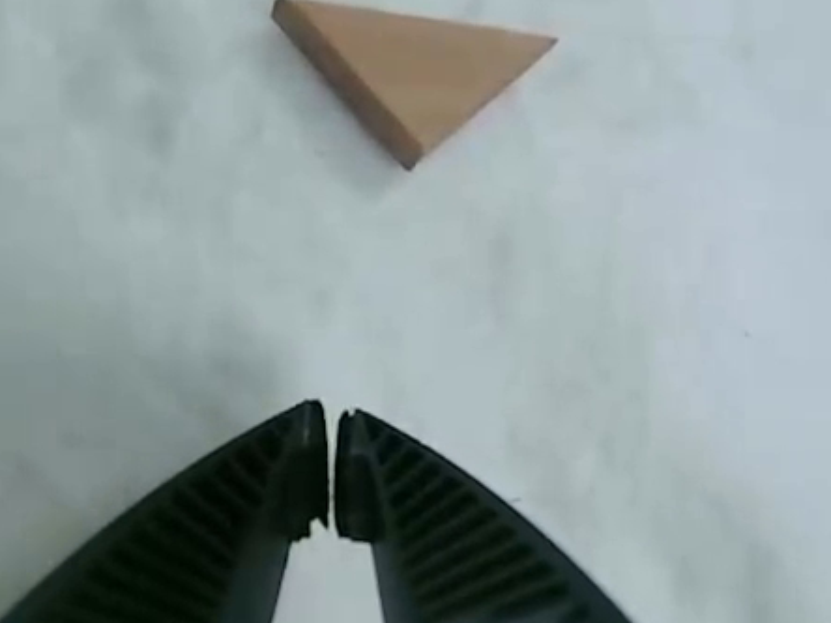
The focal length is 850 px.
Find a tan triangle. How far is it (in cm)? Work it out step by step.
Location: (412, 73)
Endpoints: (393, 157), (415, 15)
Apparent size = √((415 − 393)² + (157 − 15)²) = 144 px
Real size ≈ 2.6 cm
Distance = focal length × real size / apparent size = 850 × 2.6 / 144 = 15.3 cm
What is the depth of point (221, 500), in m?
0.107
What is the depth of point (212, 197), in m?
0.149
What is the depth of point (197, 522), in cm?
10.2
